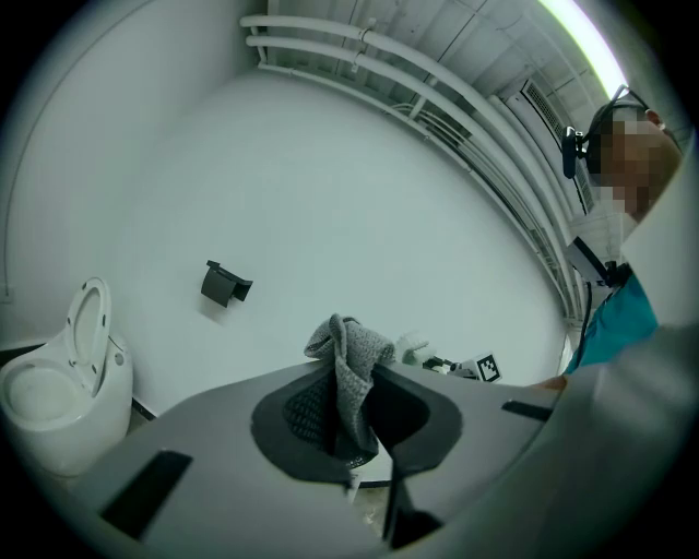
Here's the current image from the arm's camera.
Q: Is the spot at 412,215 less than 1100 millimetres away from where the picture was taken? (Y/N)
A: Y
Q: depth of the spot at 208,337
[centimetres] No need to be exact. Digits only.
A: 58
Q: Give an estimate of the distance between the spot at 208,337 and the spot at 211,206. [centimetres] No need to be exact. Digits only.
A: 61
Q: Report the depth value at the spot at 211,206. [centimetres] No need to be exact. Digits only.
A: 62
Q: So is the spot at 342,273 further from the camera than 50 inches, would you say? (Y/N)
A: N
